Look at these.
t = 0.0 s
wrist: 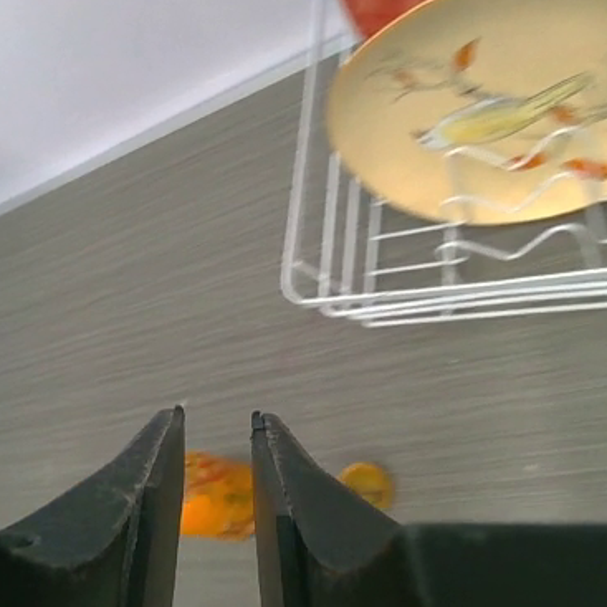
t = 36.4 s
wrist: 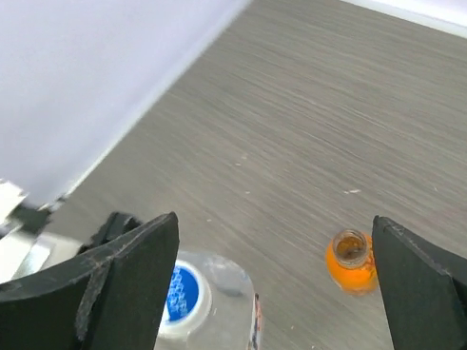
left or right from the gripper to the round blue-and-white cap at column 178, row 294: Left
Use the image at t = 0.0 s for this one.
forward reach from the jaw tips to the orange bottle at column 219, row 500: 0.13 meters
